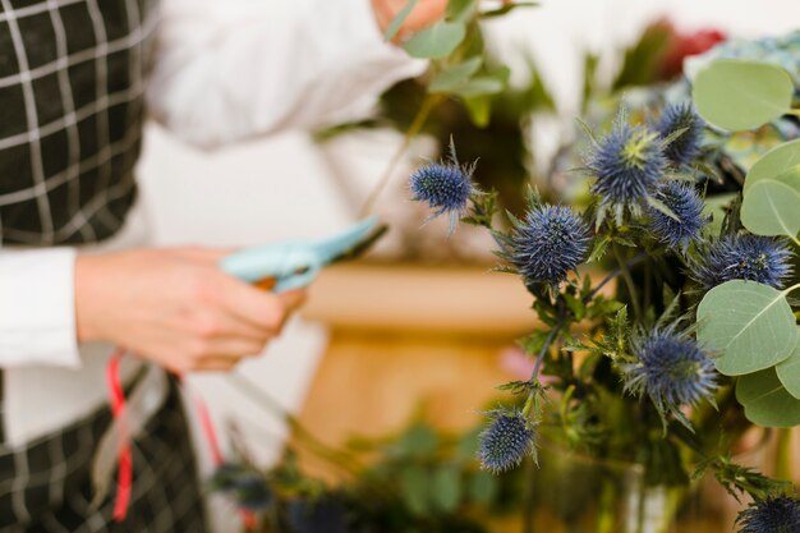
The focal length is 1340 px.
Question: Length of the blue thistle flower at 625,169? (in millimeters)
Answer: 45 millimeters

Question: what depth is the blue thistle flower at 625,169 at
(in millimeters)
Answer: 568 millimeters

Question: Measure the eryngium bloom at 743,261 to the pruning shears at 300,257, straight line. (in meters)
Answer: 0.313 meters

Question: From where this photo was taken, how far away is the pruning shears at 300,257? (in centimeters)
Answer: 82.4 centimeters

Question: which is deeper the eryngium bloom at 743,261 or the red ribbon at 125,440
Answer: The red ribbon

